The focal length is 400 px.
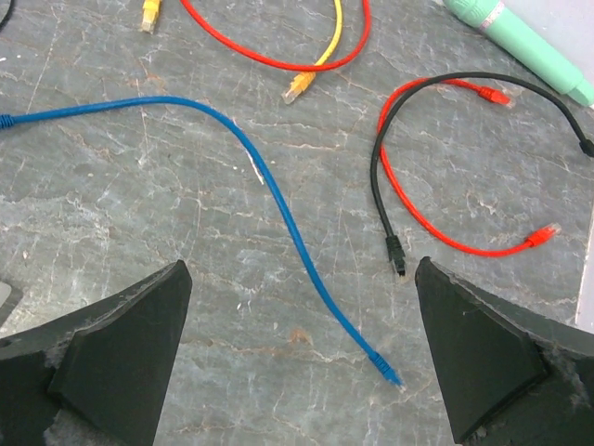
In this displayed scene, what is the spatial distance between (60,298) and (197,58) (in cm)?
23.9

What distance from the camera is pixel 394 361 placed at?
1.115 ft

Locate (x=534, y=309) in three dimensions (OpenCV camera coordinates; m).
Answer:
(0.238, 0.087, 0.394)

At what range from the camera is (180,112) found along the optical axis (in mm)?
357

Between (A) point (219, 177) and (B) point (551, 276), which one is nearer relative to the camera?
(A) point (219, 177)

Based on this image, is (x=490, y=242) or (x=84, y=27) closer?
(x=84, y=27)

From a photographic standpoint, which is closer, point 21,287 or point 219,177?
point 21,287

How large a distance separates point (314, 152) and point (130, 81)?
17.4 centimetres

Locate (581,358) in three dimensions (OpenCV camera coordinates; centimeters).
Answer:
(4.7, 2.2, 6.4)

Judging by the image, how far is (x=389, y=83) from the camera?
0.431m

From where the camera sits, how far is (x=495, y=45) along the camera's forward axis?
0.497 metres

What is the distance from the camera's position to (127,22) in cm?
37.0

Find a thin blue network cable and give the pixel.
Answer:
(130, 101)

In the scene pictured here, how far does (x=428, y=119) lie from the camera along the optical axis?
16.94 inches

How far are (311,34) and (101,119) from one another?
0.227 meters

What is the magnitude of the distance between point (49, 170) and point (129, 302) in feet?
0.874

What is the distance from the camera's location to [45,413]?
0.067m

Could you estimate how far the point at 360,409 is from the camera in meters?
0.320
